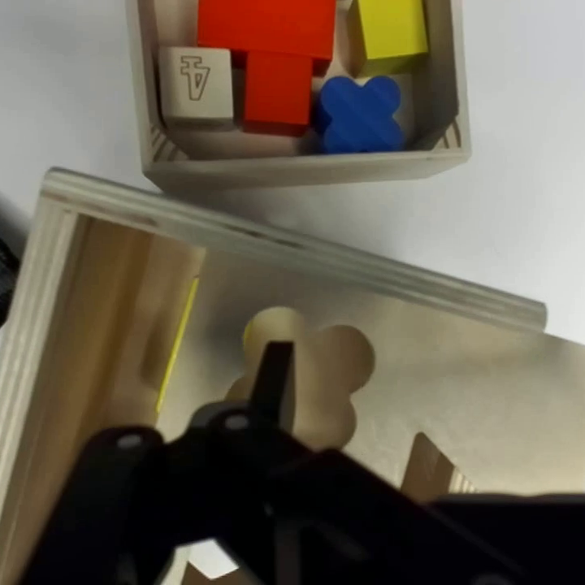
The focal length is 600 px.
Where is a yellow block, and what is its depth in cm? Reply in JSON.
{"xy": [384, 47], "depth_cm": 26.7}
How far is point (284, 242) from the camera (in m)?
0.158
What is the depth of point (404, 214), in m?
0.305
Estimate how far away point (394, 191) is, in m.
0.303
